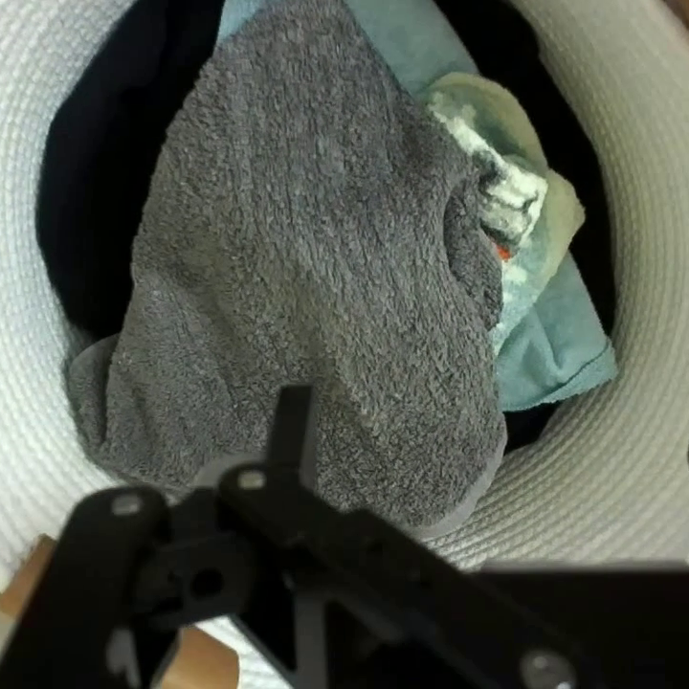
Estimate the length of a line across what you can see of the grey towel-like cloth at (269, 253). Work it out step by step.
Actual size ≈ 17.6 cm
Edges: (146, 202), (488, 343)
Size in the image = √((488 − 146)² + (343 − 202)²) = 370 px
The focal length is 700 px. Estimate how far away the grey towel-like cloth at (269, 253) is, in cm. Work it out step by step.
Depth = focal length × actual size ÷ size in the image = 700 × 17.6 ÷ 370 = 33.3 cm
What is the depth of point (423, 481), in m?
0.366
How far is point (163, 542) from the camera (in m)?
0.106
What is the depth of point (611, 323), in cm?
46.3
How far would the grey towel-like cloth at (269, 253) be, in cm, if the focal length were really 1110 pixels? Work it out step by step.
Depth = focal length × actual size ÷ size in the image = 1110 × 17.6 ÷ 370 = 52.8 cm
